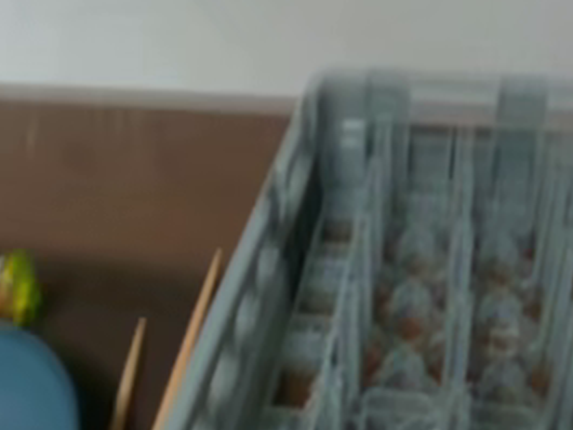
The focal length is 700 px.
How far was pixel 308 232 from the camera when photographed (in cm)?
46.9

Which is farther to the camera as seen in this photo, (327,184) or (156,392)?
(327,184)

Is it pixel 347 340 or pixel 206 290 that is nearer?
pixel 347 340

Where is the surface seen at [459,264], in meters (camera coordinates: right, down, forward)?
(0.111, 0.031, 0.447)

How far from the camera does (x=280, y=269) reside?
1.323 ft

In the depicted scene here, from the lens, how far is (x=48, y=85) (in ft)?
2.37

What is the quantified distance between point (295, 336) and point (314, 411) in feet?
0.19

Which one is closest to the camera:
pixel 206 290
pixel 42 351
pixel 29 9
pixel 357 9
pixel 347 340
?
pixel 42 351

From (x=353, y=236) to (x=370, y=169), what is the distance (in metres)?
0.06

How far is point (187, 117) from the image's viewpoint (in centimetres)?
66.3

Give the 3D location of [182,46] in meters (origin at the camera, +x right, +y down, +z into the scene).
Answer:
(-0.098, -0.161, 0.661)

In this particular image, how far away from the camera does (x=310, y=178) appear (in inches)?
18.62

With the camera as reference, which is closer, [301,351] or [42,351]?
[42,351]

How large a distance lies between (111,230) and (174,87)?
20.9 cm

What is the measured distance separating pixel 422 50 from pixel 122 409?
15.39 inches

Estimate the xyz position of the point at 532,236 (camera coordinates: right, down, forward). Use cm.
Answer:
(16.8, 1.5, 47.4)

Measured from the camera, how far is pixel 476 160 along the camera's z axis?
507 millimetres

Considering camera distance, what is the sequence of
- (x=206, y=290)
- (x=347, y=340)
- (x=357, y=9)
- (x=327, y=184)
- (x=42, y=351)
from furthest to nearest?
(x=357, y=9), (x=327, y=184), (x=206, y=290), (x=347, y=340), (x=42, y=351)

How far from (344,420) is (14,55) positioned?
0.53 m

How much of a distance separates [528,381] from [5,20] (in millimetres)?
581

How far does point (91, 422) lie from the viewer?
1.295ft

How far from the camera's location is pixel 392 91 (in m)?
0.50

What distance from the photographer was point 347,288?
42.5 cm
